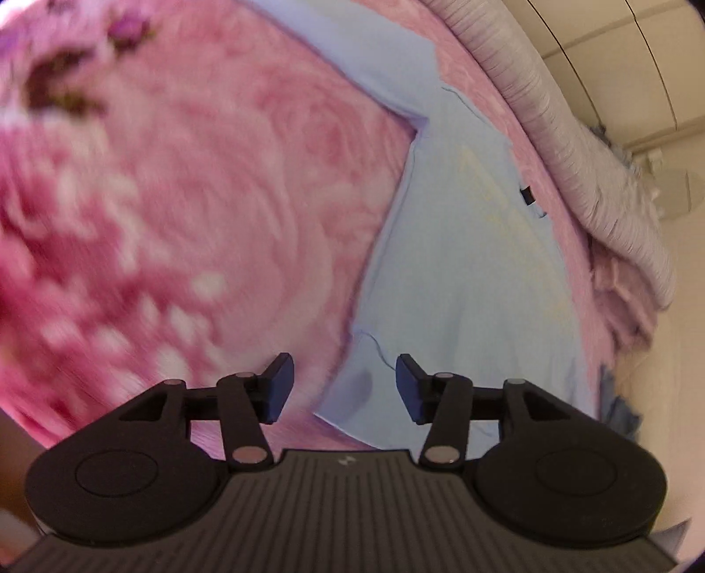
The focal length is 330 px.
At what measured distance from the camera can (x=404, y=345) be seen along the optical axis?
0.219 metres

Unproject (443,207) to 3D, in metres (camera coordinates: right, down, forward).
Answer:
(0.092, -0.073, 0.294)

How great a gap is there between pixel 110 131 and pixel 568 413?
0.217 meters

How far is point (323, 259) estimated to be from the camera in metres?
0.198

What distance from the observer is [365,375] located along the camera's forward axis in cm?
19.2

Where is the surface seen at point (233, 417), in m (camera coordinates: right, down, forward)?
(-0.028, 0.033, 0.076)

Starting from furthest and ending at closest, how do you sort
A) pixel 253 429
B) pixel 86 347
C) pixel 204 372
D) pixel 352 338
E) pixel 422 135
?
pixel 422 135, pixel 352 338, pixel 204 372, pixel 86 347, pixel 253 429

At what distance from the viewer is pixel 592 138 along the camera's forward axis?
0.915 meters

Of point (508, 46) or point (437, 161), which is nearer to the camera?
point (437, 161)

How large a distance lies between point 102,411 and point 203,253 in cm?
8.9

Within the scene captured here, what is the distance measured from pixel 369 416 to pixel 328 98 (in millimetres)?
235

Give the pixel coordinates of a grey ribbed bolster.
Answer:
(586,145)

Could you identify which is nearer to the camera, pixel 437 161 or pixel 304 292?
pixel 304 292

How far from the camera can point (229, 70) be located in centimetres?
17.8

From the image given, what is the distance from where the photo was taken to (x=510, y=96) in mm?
568

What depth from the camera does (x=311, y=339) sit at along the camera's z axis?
18.2 centimetres

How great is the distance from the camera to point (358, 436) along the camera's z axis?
18.1 cm

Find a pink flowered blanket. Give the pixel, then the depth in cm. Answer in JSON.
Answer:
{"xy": [198, 198], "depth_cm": 15.3}

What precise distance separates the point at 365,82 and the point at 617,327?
1183mm
